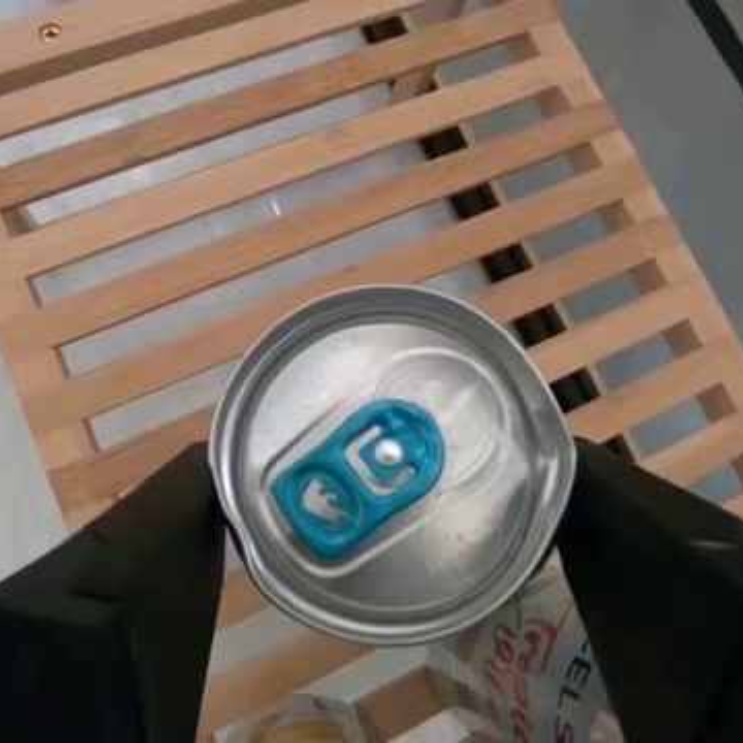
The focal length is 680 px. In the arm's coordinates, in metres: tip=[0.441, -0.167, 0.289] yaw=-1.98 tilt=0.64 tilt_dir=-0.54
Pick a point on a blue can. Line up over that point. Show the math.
Blue can: at (389, 465)
Spot straight below the gripper: (388, 486)
Gap right in the picture ≈ -0.003 m
Gap up in the picture ≈ 0.001 m
Picture right, in the arm's axes = (cos(yaw), sin(yaw)) = (cos(-1.98), sin(-1.98)) = (-0.398, -0.917)
Picture up, in the arm's axes = (-sin(yaw), cos(yaw)) = (0.917, -0.398)
Move = gap right × picture right + gap up × picture up = -0.003 × (-0.398, -0.917) + 0.001 × (0.917, -0.398) = (0.002, 0.002) m
New position = tip + move = (0.441, -0.167) + (0.002, 0.002) = (0.443, -0.165) m
Length of the move = √(0.002² + 0.002²) = 0.003 m
Lined up already (within 0.02 m)? 0.003 < 0.02, so yes
